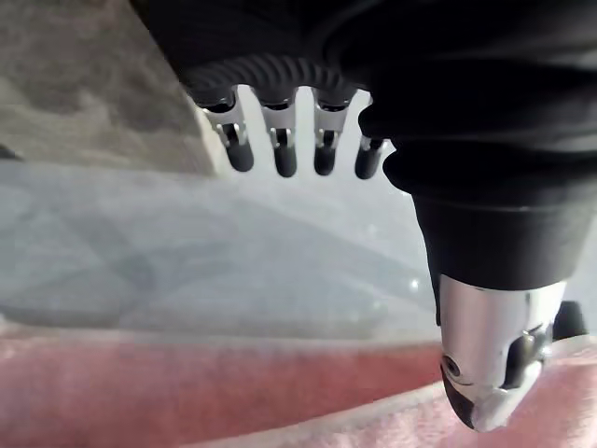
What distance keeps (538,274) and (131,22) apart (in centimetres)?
15.4

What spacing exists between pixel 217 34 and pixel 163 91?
88 mm

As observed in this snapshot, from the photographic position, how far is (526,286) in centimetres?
6.2

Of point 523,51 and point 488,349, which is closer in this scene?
point 523,51

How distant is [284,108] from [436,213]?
0.076 metres

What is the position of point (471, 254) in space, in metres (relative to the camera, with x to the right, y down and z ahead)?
(0.036, 0.005, 0.062)

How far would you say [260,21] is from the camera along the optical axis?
0.207ft

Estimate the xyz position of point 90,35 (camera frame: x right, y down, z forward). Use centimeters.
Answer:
(-8.6, -7.9, 11.1)

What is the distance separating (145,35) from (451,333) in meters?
0.153

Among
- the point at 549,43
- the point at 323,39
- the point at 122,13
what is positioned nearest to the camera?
the point at 549,43

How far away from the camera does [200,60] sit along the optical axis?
0.076 m

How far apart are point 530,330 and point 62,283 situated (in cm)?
19.8

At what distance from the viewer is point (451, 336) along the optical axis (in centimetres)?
7.9

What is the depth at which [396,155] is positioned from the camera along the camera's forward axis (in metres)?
0.068

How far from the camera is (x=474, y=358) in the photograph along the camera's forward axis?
7.8 centimetres

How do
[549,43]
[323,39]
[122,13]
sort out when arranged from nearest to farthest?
[549,43] < [323,39] < [122,13]

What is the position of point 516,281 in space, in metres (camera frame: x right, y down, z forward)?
(0.046, 0.011, 0.061)

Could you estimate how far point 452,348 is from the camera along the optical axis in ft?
0.265

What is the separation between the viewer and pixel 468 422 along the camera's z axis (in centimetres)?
9.5

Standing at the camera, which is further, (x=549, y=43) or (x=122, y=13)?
(x=122, y=13)

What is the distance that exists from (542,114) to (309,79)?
59 millimetres

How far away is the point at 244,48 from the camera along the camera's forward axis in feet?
0.233

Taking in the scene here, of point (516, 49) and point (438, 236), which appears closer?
point (516, 49)
